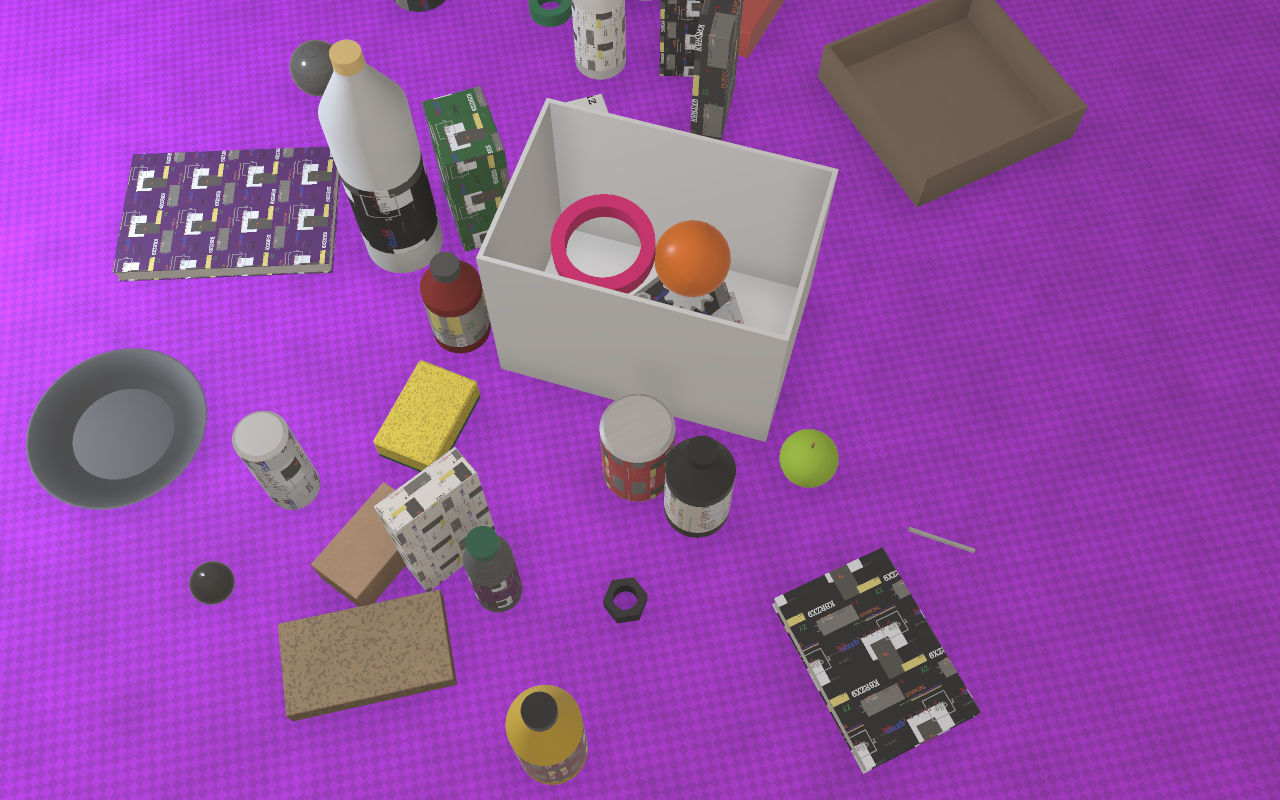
sensor-to-box located at (x=468, y=161) distance	4.1 ft
the can located at (x=276, y=459) distance from the book located at (x=874, y=659)	2.0 ft
the book located at (x=874, y=659) depth	3.7 ft
